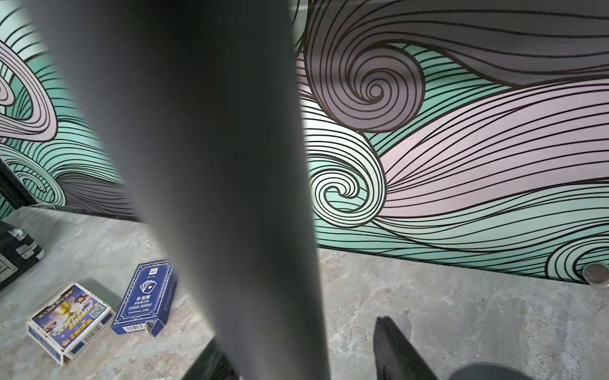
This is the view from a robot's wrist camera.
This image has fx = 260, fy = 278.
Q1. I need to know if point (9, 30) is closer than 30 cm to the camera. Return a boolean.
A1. false

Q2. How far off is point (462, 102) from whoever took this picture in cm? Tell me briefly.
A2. It's about 27.8 cm away.

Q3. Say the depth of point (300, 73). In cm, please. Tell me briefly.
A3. 30.7 cm, roughly.

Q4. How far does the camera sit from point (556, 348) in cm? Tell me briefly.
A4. About 29.7 cm from the camera.

